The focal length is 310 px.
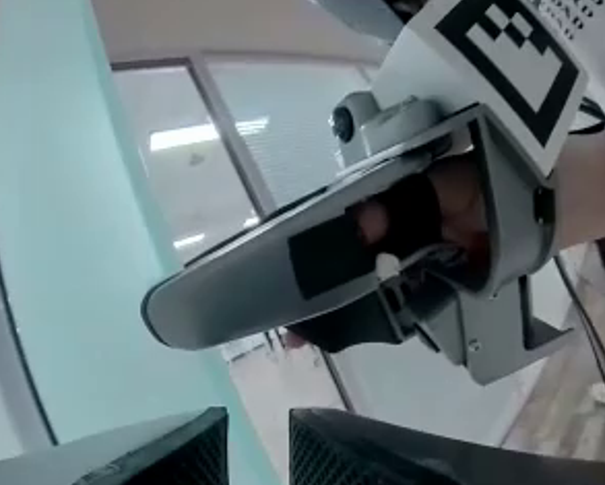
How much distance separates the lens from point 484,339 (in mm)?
135

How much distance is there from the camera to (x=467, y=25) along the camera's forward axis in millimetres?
103

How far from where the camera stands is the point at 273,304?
4.17 inches

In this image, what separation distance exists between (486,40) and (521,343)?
0.134 meters

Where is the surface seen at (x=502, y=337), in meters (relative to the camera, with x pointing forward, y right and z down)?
(0.135, 0.096, 0.043)

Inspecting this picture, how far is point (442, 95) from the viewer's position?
0.113m

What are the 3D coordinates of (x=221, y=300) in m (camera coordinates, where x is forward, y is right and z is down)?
(0.103, -0.027, 0.020)

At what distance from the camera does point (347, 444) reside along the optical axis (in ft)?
0.188

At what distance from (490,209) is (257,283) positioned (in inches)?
3.58

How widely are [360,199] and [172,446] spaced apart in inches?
3.60

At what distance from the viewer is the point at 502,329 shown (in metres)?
0.135

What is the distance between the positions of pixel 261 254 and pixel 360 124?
7.8 cm

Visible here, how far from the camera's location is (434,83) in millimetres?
112

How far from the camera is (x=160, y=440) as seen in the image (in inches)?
2.26
